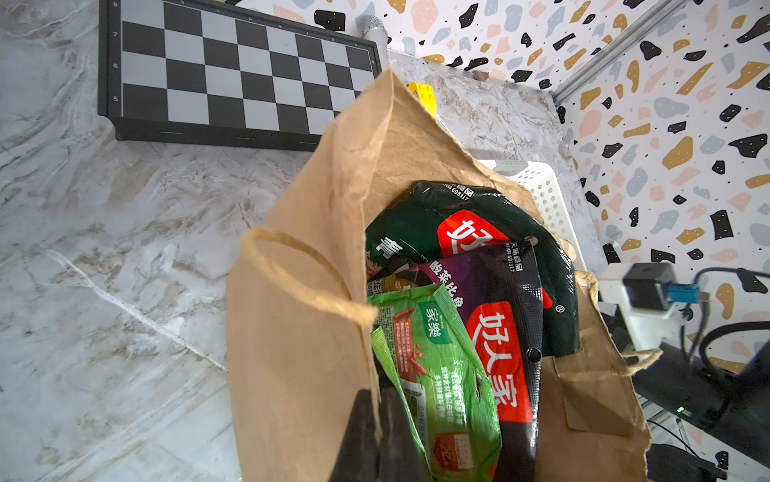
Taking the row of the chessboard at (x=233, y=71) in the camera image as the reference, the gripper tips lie below it.
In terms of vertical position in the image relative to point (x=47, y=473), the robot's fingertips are further up.
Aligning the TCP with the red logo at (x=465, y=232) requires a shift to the right.
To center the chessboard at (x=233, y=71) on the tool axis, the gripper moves 18.8 centimetres to the left and 12.3 centimetres up.
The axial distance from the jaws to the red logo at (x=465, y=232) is 13.4 centimetres.
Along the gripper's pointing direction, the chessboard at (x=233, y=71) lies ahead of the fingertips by 34.0 centimetres.
